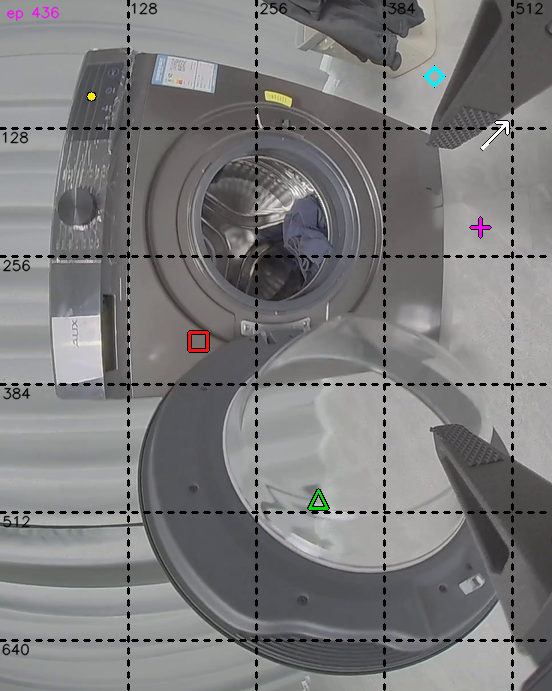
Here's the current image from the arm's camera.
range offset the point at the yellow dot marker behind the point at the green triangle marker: 0.05 m
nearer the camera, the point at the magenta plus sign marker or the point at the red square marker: The point at the red square marker
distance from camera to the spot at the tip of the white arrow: 0.43 m
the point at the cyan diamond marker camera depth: 0.56 m
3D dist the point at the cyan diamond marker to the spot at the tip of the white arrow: 0.30 m
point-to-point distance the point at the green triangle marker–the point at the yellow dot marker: 0.63 m
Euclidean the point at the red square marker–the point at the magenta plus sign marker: 0.66 m
